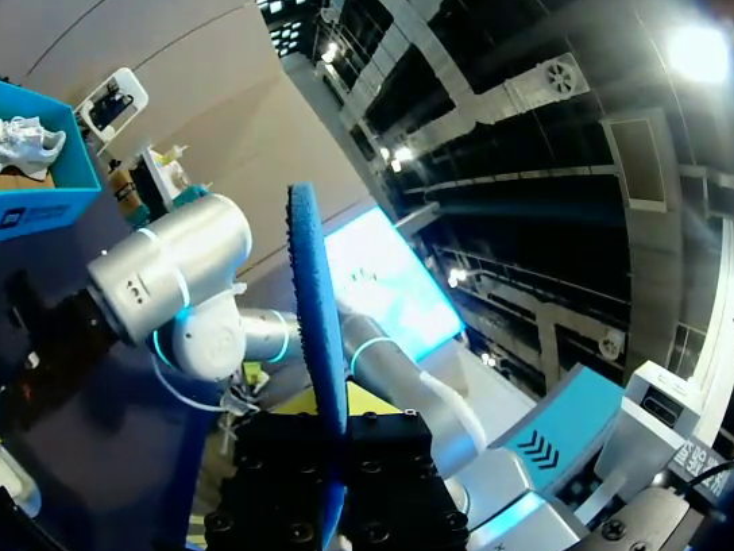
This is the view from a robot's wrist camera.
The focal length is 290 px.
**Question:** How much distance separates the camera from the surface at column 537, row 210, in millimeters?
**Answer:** about 4412 mm

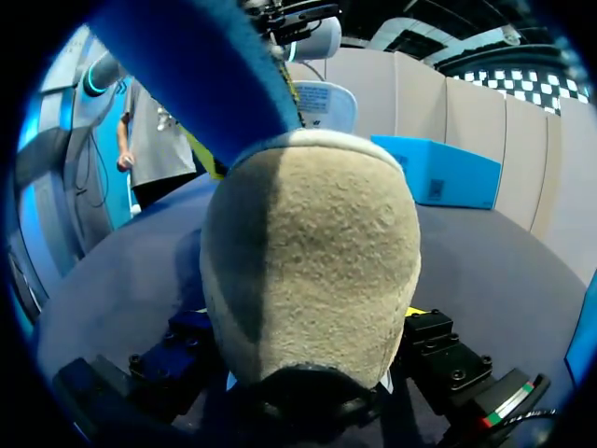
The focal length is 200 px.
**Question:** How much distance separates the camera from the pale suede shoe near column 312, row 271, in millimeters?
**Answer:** about 52 mm

